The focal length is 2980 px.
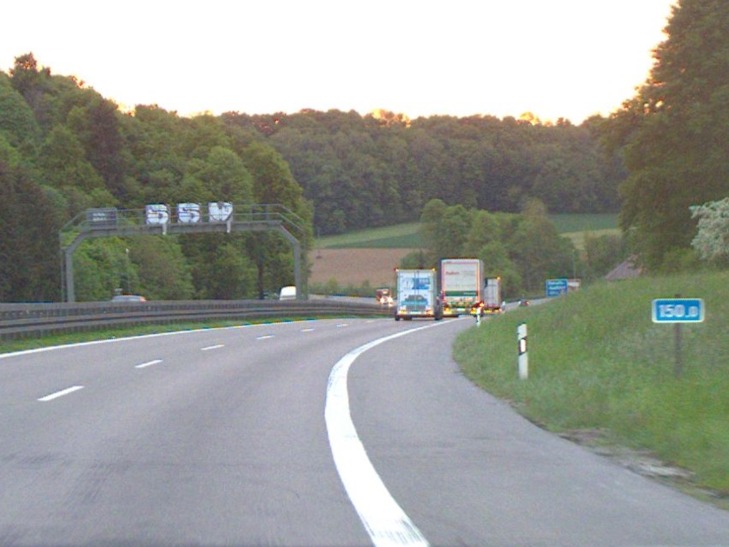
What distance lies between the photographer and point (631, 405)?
35132 millimetres

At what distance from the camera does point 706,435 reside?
26859 mm

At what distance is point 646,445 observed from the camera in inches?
1157

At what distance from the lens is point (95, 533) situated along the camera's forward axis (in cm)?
1888

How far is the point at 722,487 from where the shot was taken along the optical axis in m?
23.3

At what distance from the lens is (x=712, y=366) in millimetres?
36777

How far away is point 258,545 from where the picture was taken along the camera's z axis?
18139 mm
